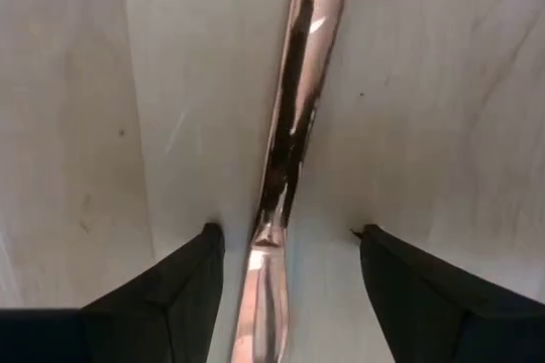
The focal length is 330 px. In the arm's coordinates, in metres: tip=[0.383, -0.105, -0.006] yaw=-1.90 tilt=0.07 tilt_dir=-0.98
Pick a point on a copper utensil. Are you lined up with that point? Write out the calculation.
Copper utensil: pixel (285, 172)
Where the gripper would land: (288, 235)
Offset right in the picture ≈ -0.002 m
Offset up in the picture ≈ 0.022 m
Picture right, in the arm's axes = (cos(yaw), sin(yaw)) = (cos(-1.90), sin(-1.90)) = (-0.323, -0.946)
Picture up, in the arm's axes = (-sin(yaw), cos(yaw)) = (0.946, -0.323)
Move = offset right × picture right + offset up × picture up = -0.002 × (-0.323, -0.946) + 0.022 × (0.946, -0.323) = (0.021, -0.005) m
New position = tip + move = (0.383, -0.105) + (0.021, -0.005) = (0.404, -0.110) m
Distance to move = √(0.021² + (-0.005)²) = 0.022 m
Lined up (within 0.02 m)? 0.022 ≥ 0.02, so no
